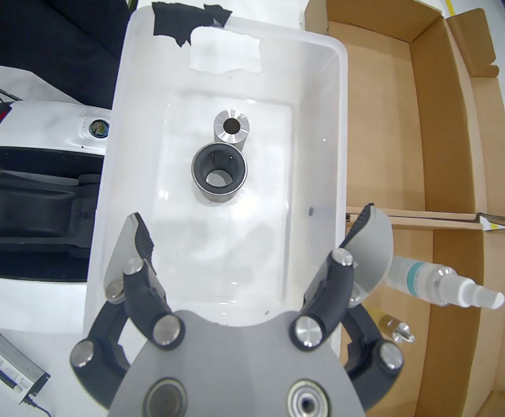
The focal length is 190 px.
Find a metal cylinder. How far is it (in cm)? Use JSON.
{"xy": [230, 123], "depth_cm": 20.2}
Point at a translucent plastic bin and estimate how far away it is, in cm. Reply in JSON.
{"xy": [241, 261], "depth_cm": 23.8}
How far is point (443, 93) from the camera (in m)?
0.254
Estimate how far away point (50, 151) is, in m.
0.414
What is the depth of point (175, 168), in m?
0.235
